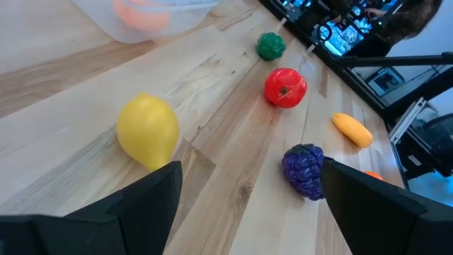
The yellow lemon at pixel (146,126) is positioned to the gripper's left.
The yellow lemon at pixel (146,126) lies ahead of the gripper tips, along the gripper axis, by 4.6 cm.
For the arm to point straight at the yellow lemon at pixel (146,126), its up/down shift in the gripper's own frame is 0.6 cm up.
